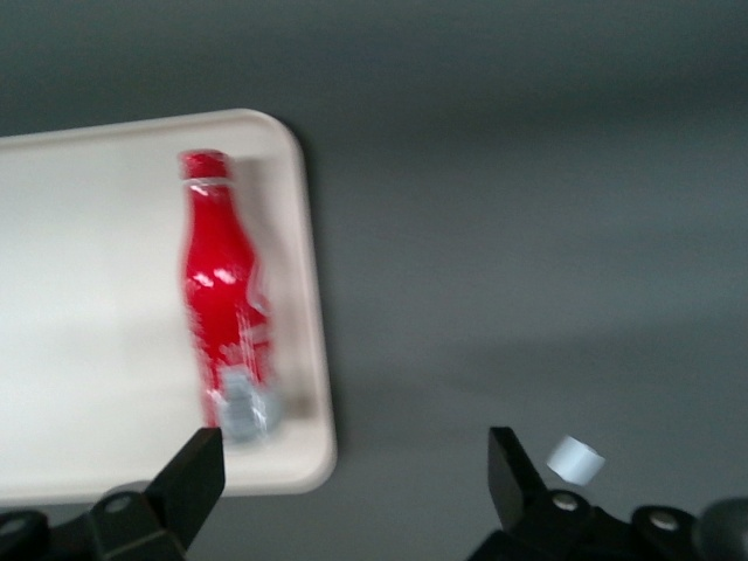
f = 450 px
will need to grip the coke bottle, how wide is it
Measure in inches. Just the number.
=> 2
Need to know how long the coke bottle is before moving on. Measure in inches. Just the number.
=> 8
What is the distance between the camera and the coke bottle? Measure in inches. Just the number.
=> 11
